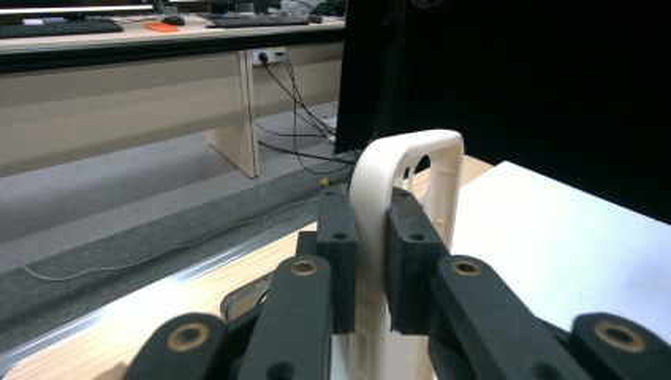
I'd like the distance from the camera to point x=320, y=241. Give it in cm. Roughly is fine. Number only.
8

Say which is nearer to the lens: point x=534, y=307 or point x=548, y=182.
point x=534, y=307

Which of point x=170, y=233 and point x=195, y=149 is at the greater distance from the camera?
point x=195, y=149

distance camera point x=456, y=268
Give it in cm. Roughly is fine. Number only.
7

